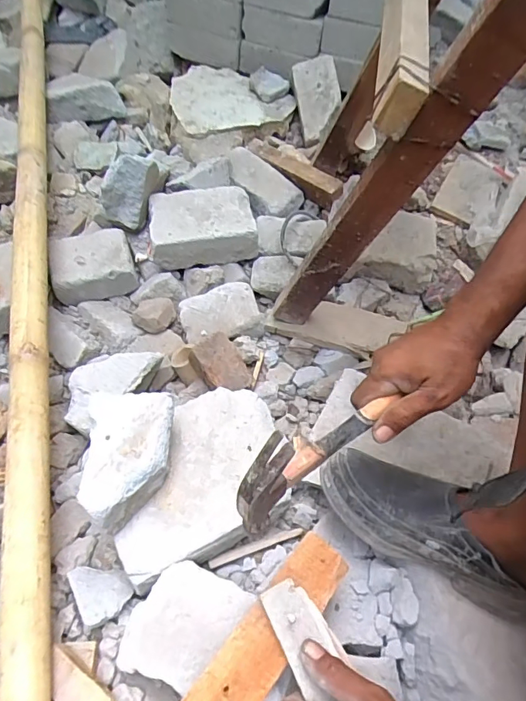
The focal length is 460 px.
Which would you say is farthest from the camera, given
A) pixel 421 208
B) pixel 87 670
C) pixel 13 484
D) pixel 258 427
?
pixel 421 208

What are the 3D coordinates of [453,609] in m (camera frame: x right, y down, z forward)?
(0.215, 0.293, 0.518)

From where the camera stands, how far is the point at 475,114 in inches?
18.14

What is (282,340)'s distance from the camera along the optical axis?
33.60 inches

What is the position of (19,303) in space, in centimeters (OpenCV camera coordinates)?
(-37.2, -7.1, 70.1)

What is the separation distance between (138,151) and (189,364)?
0.592 m

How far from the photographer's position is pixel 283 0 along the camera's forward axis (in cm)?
117.2

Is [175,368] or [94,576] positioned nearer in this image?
[94,576]

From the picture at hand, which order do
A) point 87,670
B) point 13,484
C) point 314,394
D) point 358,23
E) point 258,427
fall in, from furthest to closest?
point 358,23 → point 314,394 → point 258,427 → point 13,484 → point 87,670

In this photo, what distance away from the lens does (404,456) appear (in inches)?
25.51

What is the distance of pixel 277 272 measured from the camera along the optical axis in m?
0.885

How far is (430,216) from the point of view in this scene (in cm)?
99.8

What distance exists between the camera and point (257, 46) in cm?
123.8

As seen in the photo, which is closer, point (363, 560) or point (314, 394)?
point (363, 560)

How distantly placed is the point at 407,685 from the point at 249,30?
143.1 centimetres

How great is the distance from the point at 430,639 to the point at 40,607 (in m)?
0.431

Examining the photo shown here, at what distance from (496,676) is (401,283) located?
25.62 inches

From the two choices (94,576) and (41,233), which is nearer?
(94,576)

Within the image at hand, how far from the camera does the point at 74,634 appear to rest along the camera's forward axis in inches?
21.44

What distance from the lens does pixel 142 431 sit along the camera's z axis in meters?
0.567

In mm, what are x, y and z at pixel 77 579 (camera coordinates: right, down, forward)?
(-232, 285, 571)

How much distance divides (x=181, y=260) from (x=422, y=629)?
2.274ft

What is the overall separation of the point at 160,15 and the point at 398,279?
1.055 meters
